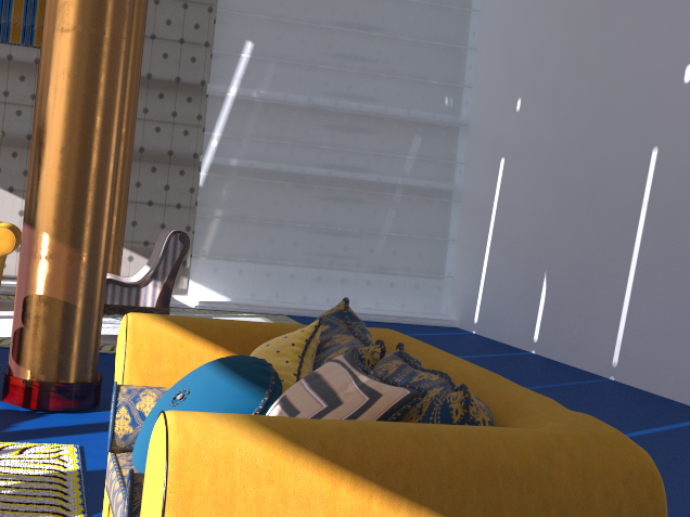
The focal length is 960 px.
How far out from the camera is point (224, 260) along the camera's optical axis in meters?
11.7

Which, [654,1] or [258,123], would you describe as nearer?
[654,1]

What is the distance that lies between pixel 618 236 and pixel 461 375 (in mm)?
6921

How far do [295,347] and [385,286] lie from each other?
31.4 feet

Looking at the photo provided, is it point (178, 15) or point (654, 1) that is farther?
point (178, 15)

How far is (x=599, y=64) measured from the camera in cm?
970

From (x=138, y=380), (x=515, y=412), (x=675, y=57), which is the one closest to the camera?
(x=515, y=412)

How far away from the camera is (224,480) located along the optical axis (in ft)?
5.52

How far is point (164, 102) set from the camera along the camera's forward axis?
1155cm

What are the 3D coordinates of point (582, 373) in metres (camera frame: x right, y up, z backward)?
(2.24, -1.08, -9.30)

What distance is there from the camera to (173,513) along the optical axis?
1.65m

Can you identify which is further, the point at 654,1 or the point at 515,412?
the point at 654,1

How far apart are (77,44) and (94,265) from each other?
1.22 meters

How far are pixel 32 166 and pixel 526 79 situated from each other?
718 cm

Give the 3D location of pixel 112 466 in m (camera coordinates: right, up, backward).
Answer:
(-0.71, -0.63, -2.92)

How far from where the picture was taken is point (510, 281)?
11.2 meters

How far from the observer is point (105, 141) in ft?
17.4

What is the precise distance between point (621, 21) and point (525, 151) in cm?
208

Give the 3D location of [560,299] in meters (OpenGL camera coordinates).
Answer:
(2.21, -0.42, -10.08)

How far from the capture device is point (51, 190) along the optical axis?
521 centimetres

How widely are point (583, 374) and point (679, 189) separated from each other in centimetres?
200

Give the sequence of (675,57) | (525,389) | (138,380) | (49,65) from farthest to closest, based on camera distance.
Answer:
(675,57) > (49,65) > (138,380) > (525,389)

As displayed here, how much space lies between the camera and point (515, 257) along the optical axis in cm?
1107
